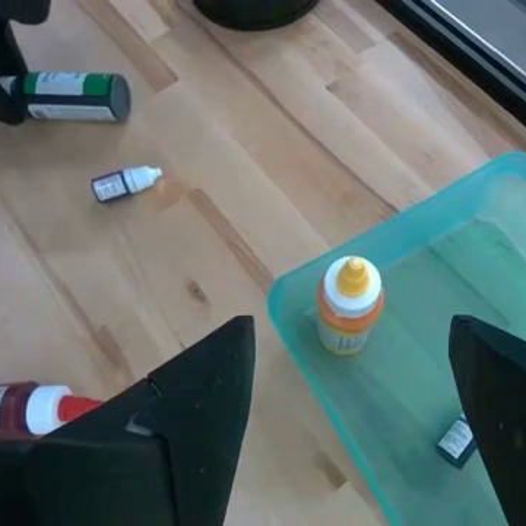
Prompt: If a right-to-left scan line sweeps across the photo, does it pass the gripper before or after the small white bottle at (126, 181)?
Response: before

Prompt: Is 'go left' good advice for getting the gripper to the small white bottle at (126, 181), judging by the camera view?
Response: yes

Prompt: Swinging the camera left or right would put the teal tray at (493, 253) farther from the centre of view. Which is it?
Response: left

